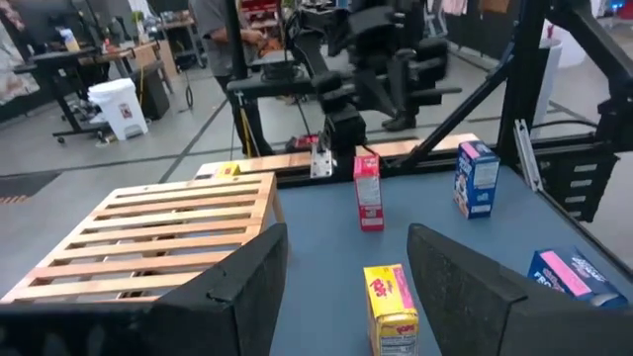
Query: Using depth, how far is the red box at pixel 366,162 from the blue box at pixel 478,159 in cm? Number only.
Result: 18.1
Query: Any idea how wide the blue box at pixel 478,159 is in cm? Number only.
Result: 7.2
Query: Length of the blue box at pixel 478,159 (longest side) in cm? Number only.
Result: 13.5
